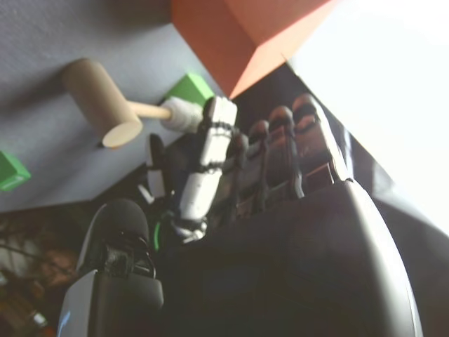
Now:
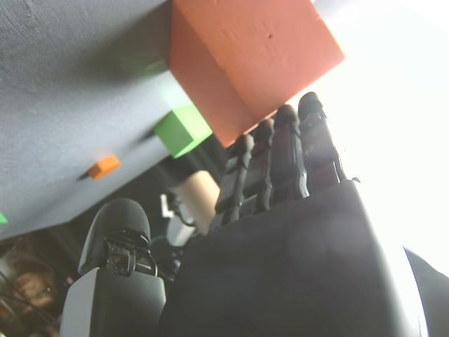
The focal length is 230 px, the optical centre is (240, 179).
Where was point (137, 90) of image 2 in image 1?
[144, 44]
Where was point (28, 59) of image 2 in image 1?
out of view
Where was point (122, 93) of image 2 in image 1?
[129, 46]
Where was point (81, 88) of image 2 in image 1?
[89, 33]
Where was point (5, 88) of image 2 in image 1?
[19, 23]
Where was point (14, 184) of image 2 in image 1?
[35, 141]
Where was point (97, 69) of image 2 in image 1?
[102, 12]
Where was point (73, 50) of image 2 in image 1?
out of view
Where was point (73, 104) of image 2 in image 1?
[83, 52]
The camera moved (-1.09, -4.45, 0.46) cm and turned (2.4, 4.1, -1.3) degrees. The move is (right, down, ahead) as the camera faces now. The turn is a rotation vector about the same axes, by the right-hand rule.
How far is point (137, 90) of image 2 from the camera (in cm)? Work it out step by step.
Match in image 1: (144, 44)
Lens distortion: small
Without the rotation = (144, 44) rotated by (-2.4, -4.1, 1.3) degrees = (130, 50)
Shift in y = 50 - 90 = -40 px
Pixels from centre = 50 - 179 = -129 px
Depth = (focal length · move down - pixels from centre · move ahead) / shift = (230 · (-4.45) - (-129) · 0.46) / (-40) = (-1023.5 - (-59.34)) / (-40) = -964.16 / (-40) = 24.1 cm
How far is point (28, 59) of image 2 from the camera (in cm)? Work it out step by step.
Match in image 1: out of view, so can't triangulate
Estimated depth ≈ 12.5 cm
